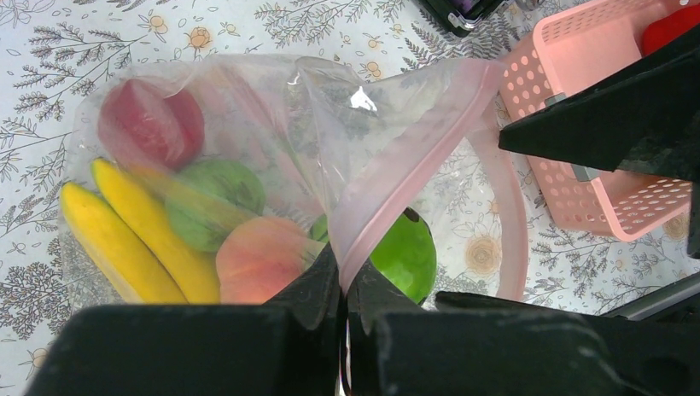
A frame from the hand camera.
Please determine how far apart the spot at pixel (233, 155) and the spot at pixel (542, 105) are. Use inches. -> approx. 11 in
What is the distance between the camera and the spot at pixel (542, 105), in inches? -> approx. 13 in
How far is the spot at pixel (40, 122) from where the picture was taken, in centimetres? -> approx. 30 cm
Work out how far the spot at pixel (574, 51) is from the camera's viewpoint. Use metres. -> approx. 0.42 m
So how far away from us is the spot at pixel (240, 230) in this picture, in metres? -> approx. 0.24 m
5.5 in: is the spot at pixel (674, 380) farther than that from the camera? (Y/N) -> N
